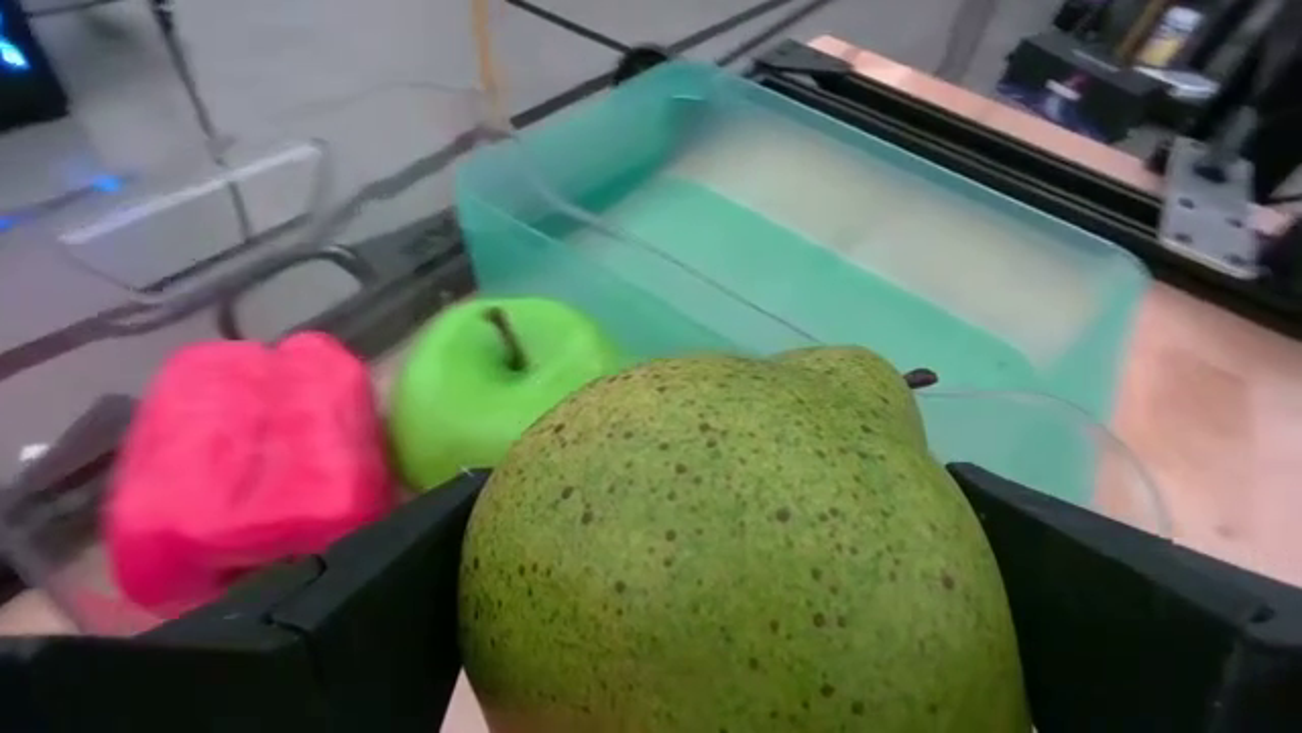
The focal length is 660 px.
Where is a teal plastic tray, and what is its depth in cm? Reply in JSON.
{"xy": [814, 224], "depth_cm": 35.7}
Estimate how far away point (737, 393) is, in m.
0.080
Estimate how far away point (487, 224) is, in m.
0.256
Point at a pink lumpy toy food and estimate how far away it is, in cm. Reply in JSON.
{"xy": [245, 453], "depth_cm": 16.0}
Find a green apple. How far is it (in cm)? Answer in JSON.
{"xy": [489, 387], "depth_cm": 17.8}
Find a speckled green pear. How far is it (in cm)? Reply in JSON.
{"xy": [745, 548], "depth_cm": 6.9}
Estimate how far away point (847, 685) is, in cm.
6.4
